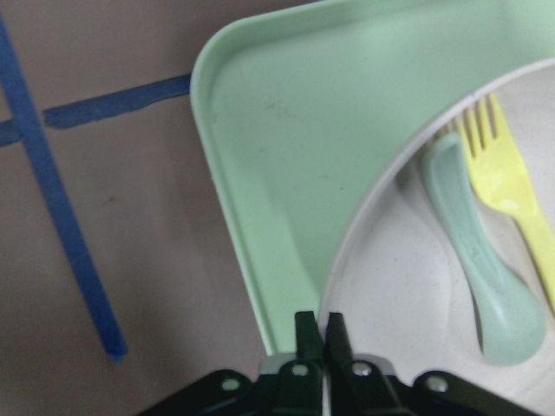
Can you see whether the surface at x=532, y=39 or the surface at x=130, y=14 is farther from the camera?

The surface at x=532, y=39

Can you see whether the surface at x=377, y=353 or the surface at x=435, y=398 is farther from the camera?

The surface at x=377, y=353

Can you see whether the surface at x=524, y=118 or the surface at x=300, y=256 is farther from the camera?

The surface at x=300, y=256

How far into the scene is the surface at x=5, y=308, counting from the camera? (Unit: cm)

19.7 centimeters

